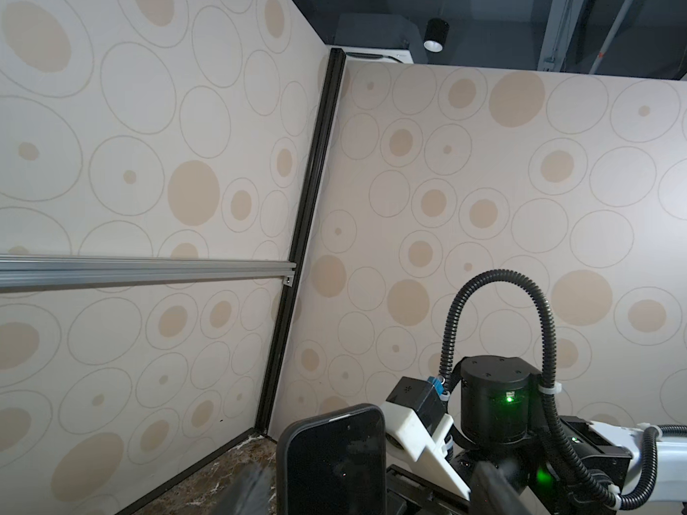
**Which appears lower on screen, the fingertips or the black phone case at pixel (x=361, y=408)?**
The fingertips

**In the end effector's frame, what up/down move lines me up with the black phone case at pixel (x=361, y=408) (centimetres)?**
6.8 down

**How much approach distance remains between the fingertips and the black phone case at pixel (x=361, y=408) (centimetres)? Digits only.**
9.6

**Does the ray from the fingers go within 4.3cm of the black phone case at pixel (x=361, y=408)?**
No

